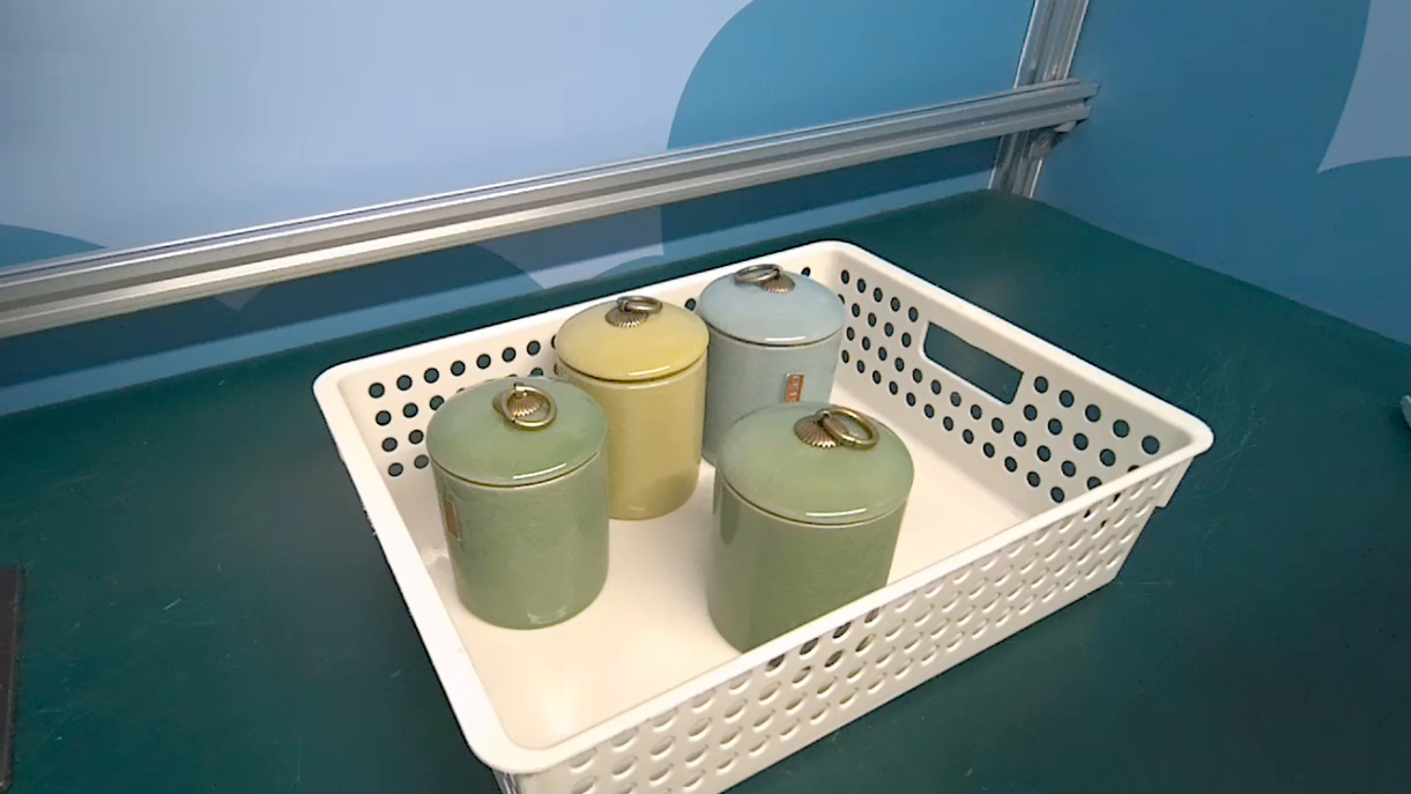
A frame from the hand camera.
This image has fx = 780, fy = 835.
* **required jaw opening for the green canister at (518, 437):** 6.9 cm
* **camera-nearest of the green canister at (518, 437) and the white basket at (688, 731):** The white basket
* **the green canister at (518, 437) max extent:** 10.3 cm
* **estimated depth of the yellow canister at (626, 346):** 36.5 cm
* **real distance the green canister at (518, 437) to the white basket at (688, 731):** 12.9 cm
